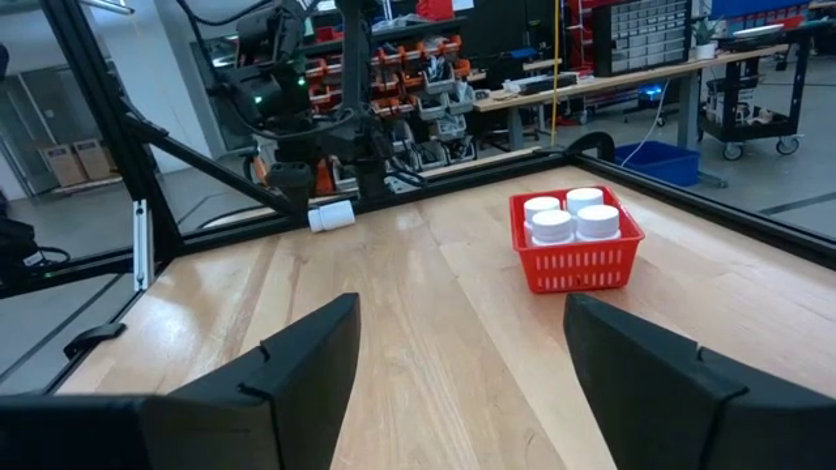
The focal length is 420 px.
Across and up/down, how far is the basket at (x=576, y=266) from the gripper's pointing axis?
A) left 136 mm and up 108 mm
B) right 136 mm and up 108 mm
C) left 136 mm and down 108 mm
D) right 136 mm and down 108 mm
D
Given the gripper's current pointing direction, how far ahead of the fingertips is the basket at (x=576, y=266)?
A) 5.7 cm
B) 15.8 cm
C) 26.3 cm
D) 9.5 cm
C
